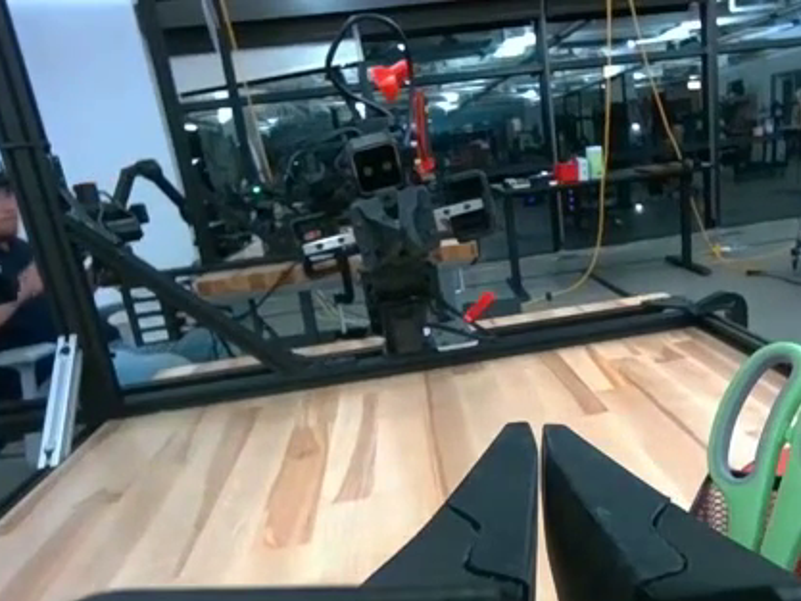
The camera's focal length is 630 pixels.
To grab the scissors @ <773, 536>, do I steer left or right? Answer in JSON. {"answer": "right"}
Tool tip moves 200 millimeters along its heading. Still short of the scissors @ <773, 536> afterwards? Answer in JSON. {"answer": false}
